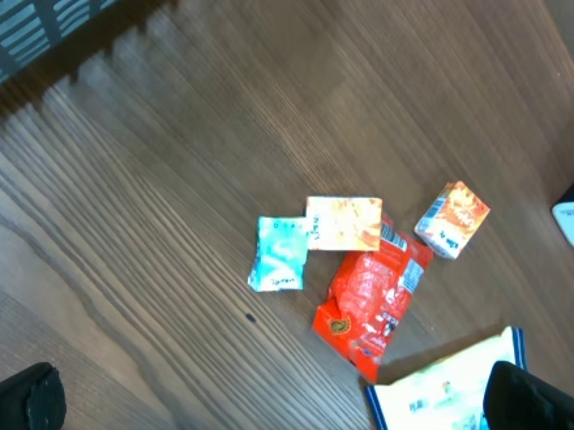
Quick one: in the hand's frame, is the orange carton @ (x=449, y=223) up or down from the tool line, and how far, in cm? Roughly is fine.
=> 12 down
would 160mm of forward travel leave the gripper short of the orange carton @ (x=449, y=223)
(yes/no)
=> Yes.
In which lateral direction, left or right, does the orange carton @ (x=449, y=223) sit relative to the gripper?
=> right
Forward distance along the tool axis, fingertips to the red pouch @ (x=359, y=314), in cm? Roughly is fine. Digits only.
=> 28
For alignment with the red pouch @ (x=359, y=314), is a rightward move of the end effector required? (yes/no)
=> Yes.
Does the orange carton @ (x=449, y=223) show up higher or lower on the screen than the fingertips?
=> Higher.
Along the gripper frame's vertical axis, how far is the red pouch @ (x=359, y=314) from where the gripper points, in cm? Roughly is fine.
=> 19 down
